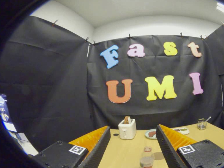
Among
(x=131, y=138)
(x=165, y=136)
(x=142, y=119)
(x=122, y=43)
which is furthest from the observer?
(x=122, y=43)

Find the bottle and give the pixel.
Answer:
(146, 159)

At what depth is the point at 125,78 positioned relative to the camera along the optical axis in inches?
43.23

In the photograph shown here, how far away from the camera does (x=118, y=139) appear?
26.51 inches

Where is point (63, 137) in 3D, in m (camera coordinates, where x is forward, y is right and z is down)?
(0.689, -0.549, 0.598)

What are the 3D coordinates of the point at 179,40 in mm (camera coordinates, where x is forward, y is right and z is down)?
(962, 936, -782)

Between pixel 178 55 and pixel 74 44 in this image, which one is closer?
pixel 178 55

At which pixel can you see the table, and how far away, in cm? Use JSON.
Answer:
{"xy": [124, 156], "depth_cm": 39.8}

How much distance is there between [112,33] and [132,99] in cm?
167.1

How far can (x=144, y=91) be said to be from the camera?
982mm

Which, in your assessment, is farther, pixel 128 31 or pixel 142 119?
pixel 128 31

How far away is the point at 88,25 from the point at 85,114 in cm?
233.7

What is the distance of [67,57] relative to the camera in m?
0.998

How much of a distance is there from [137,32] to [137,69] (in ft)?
3.370

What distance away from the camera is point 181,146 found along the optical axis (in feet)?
0.180

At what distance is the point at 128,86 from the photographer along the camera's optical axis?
3.465 feet

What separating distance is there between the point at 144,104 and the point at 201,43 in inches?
55.94

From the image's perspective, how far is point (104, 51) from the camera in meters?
1.313

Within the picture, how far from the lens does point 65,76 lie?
37.10 inches
